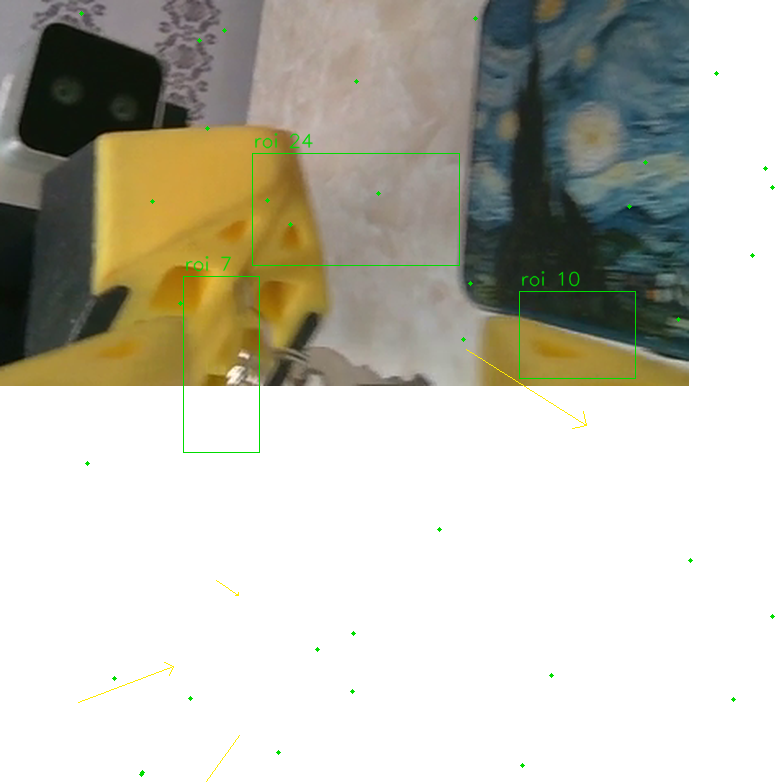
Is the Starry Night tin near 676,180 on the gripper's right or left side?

right

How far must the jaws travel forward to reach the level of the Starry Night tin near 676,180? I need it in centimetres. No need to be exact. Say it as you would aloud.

eight centimetres

